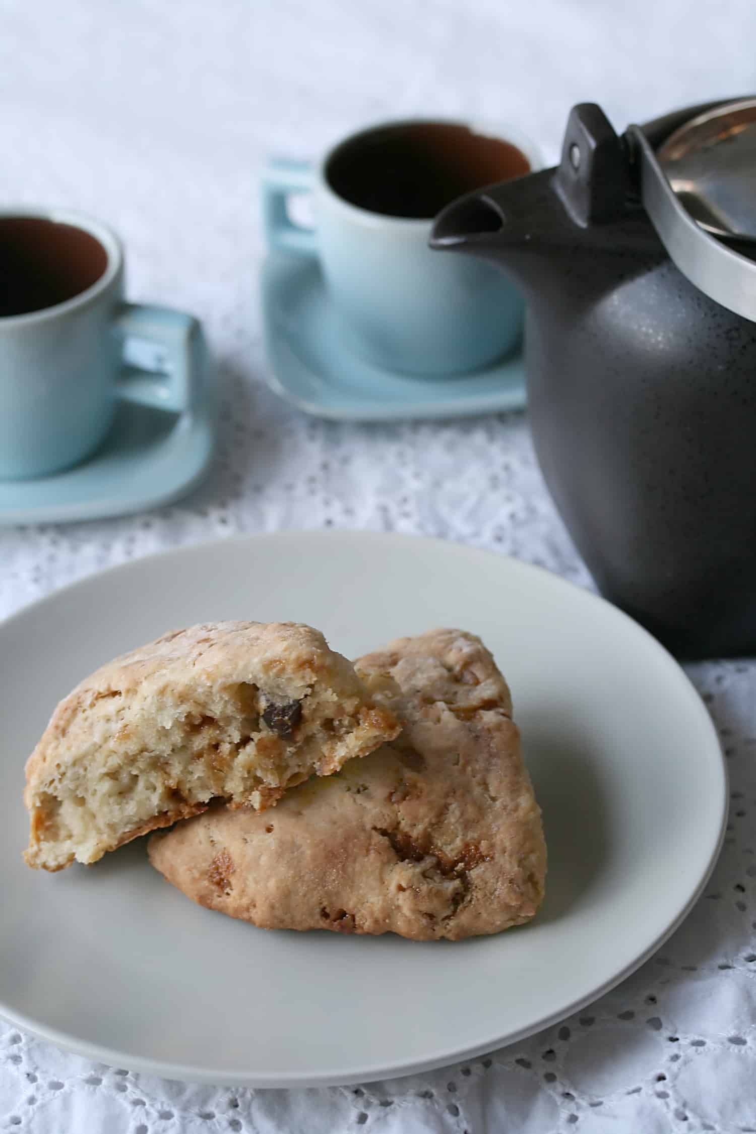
Does the teapot spout at [503, 221] sit beyond the 100 cm mark from the camera?
No.

In this photo, does the blue square saucer at [351, 377] lie less than 85 cm from the point the shot was taken from?
Yes.

Measure the straight-line distance from the light blue teacup at [394, 243] to the teapot spout at [503, 221]. Roughly is fine. Tell me briefly.
Just about 10 cm.

